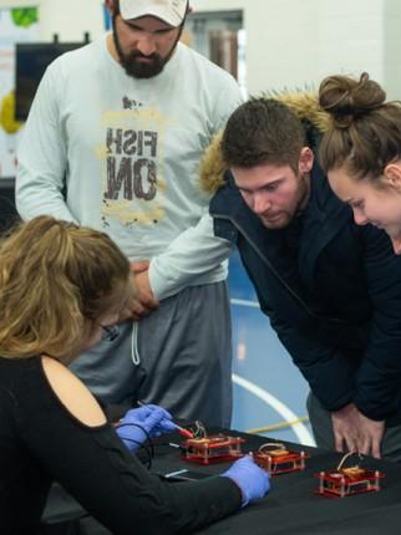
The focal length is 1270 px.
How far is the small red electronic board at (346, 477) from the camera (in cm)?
207.2
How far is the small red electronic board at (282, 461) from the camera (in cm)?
219.7
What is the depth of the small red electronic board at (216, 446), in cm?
227.9
